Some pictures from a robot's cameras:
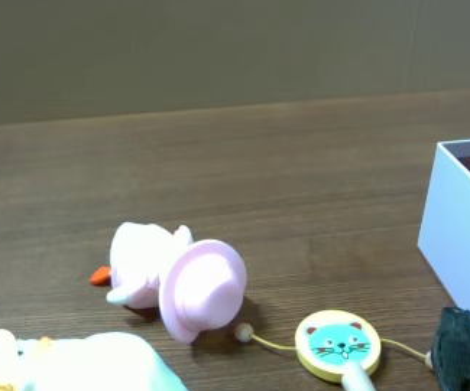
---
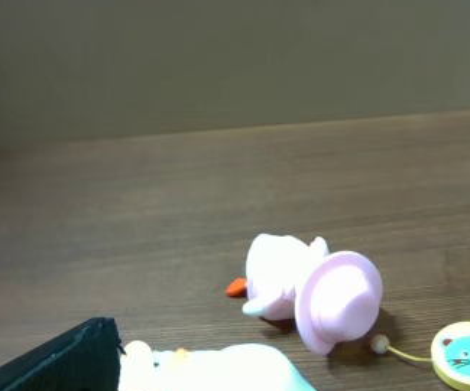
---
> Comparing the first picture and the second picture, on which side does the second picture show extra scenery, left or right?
Left.
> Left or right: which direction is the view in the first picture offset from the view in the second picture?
Right.
